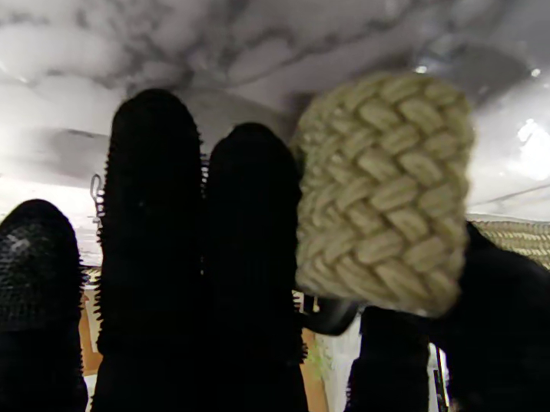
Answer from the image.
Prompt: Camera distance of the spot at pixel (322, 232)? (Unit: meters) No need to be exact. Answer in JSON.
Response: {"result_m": 0.07}

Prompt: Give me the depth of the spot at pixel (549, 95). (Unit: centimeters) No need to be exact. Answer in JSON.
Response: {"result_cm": 9}

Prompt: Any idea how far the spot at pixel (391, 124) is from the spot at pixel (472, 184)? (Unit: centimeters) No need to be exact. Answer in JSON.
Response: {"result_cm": 10}

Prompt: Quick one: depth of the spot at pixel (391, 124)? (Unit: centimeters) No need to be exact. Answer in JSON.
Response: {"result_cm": 7}

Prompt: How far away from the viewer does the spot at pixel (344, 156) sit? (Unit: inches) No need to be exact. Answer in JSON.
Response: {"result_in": 3}

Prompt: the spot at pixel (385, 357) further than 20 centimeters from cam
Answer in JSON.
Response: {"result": false}

